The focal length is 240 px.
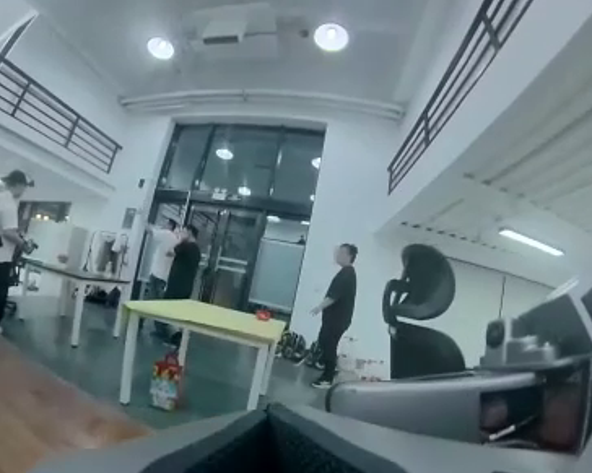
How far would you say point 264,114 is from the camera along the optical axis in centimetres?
499.9

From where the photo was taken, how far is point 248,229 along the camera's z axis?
4.808 m

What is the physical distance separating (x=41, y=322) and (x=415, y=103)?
6.659 meters

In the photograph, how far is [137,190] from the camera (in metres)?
4.706

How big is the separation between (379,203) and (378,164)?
2.656ft

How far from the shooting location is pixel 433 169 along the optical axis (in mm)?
2413

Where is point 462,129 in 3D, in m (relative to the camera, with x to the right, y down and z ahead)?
(1.381, -0.934, 1.871)

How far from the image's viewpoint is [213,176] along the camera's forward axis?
5118 mm

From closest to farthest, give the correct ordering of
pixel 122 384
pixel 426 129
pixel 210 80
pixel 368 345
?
pixel 122 384, pixel 426 129, pixel 368 345, pixel 210 80

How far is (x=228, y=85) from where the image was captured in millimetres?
4909

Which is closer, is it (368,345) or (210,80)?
(368,345)

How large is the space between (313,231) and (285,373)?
2.520m

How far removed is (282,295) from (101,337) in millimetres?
3071

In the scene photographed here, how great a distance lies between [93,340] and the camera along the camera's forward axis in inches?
82.23

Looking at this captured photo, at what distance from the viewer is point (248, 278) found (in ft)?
14.929

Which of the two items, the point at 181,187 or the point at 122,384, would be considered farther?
the point at 181,187

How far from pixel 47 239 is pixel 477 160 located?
731.2 centimetres

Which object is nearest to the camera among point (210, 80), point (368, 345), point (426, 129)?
point (426, 129)

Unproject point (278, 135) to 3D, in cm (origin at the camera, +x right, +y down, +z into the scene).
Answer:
(-33.7, -220.4, 532.8)

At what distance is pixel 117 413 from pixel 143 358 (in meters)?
2.335

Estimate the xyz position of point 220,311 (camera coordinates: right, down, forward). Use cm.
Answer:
(-64.8, 63.4, 196.6)

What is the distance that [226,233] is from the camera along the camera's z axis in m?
4.795

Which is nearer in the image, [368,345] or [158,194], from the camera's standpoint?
[368,345]
